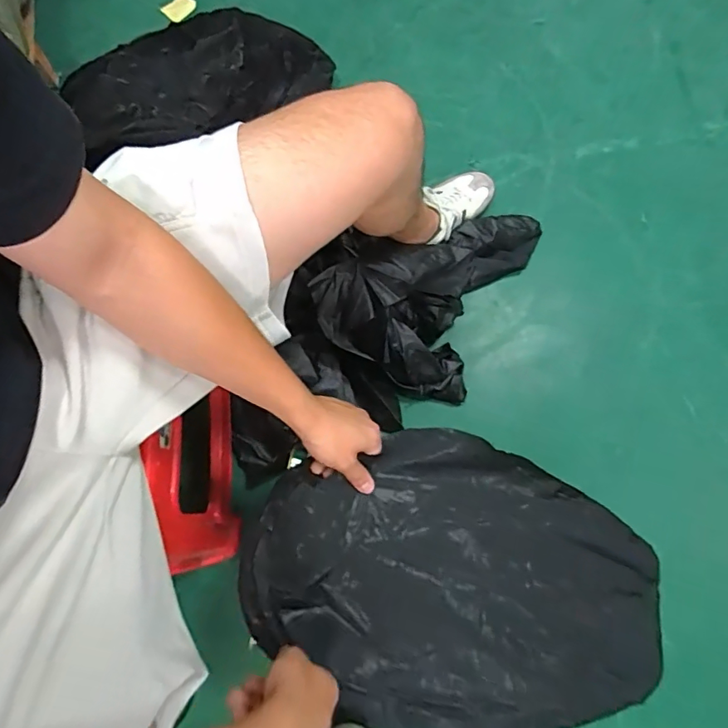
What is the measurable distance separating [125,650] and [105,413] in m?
0.192

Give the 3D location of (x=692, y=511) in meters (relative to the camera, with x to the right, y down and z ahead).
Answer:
(0.524, 0.232, 0.845)

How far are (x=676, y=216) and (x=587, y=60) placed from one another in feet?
1.296

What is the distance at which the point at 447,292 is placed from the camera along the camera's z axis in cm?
82.7

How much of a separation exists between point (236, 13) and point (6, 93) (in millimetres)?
915

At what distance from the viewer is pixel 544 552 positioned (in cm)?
58.9

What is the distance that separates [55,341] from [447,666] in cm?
50.8

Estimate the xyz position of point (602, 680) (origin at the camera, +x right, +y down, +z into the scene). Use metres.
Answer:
(0.245, 0.324, 0.559)

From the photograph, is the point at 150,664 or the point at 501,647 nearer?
the point at 150,664

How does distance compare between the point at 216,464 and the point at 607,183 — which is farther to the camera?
the point at 607,183

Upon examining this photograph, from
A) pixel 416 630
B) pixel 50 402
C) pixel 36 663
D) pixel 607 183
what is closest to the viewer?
pixel 36 663

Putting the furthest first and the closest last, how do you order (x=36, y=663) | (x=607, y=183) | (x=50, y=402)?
(x=607, y=183) → (x=50, y=402) → (x=36, y=663)

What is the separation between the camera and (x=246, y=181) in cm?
42.4

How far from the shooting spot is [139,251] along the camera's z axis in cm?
36.7

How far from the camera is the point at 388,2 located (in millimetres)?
1076

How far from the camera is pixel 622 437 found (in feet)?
2.850

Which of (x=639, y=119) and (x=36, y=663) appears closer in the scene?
(x=36, y=663)

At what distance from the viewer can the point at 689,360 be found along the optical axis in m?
0.913

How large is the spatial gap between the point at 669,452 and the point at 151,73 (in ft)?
3.880

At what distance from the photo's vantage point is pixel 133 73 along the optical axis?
0.932 meters

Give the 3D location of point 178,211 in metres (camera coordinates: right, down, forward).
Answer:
(-0.162, -0.134, 0.423)

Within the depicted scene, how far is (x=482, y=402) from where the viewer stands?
89.0 cm

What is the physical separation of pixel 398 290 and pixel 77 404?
0.511m
